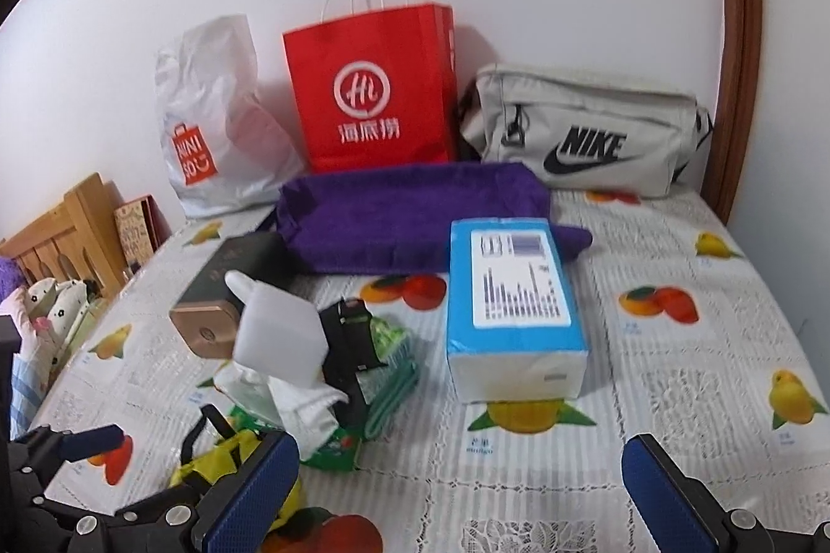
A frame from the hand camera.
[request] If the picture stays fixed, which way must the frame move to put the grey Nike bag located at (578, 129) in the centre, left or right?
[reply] Right
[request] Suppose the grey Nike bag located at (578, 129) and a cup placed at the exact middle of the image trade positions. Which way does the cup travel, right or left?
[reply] Right
